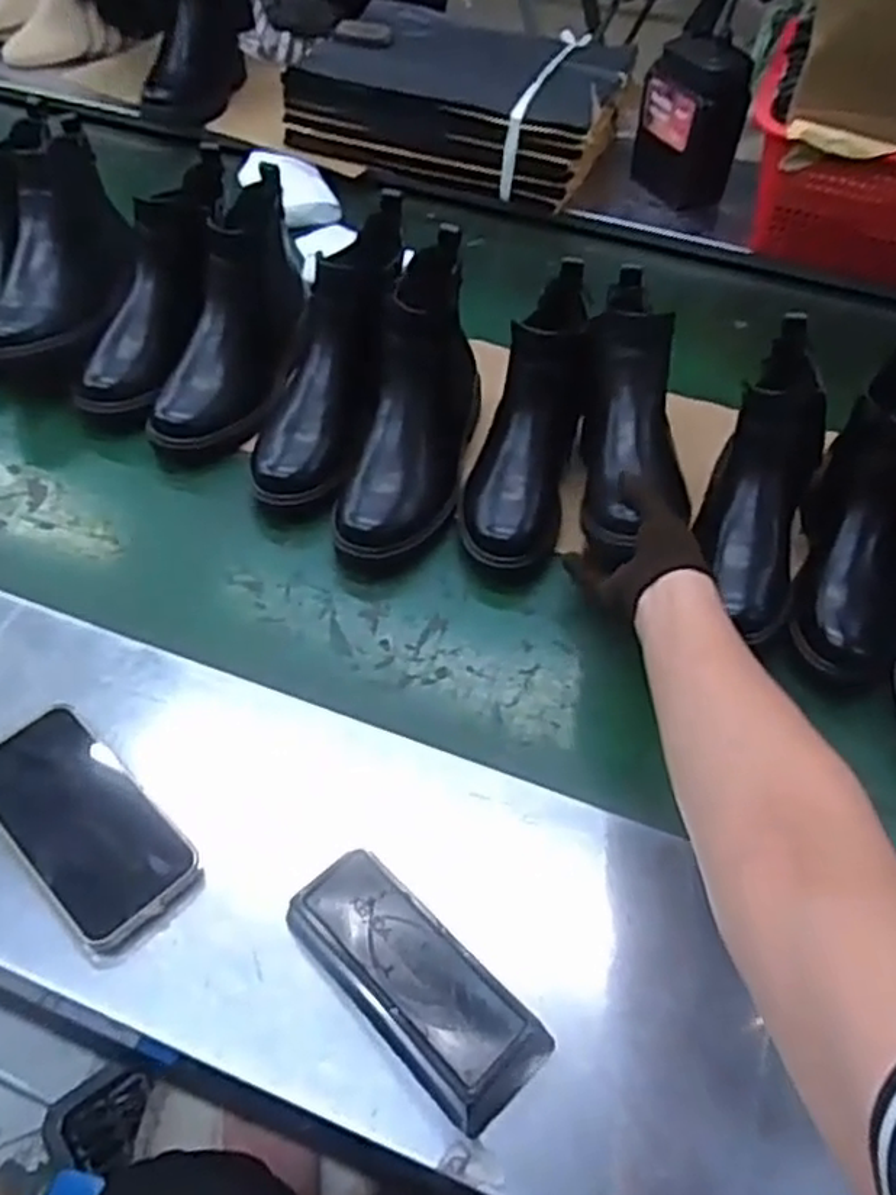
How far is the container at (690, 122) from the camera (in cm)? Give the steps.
Edges: (707, 34), (678, 212)
Real span ≈ 20.9 cm
Span in pixels = √((707 - 678)² + (212 - 34)²) = 180 px
Focal length ≈ 880 px
Distance from the camera = focal length · real span / span in pixels = 880 · 20.9 / 180 = 102.2 cm
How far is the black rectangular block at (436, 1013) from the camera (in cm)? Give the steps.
Edges: (306, 884), (516, 1096)
Real span ≈ 16.7 cm
Span in pixels = √((516 - 306)² + (1096 - 884)²) = 298 px
Distance from the camera = focal length · real span / span in pixels = 880 · 16.7 / 298 = 49.3 cm
